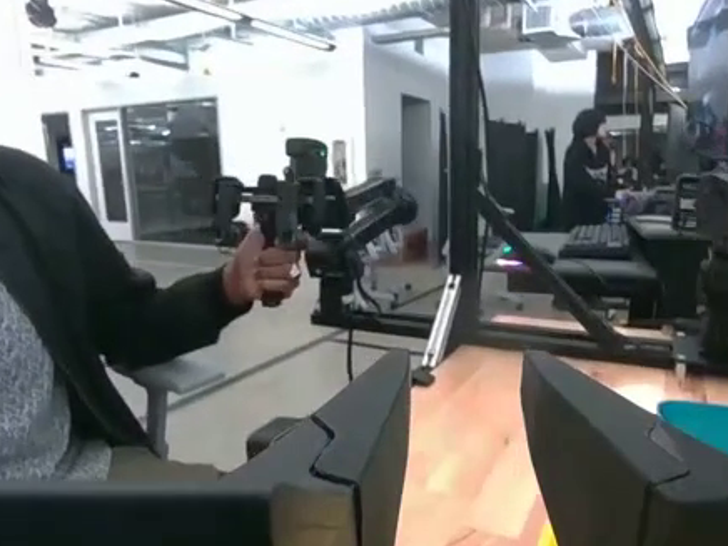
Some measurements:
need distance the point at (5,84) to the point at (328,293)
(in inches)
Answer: About 141.7 inches, straight-line.
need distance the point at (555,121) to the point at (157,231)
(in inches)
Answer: About 150.7 inches, straight-line.
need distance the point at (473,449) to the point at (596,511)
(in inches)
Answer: About 18.4 inches, straight-line.
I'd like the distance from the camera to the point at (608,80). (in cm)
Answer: About 448.6 centimeters.
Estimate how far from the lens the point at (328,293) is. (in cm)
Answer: It's roughly 96.8 centimeters from the lens.
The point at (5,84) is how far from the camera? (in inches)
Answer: Looks like 141.8 inches.
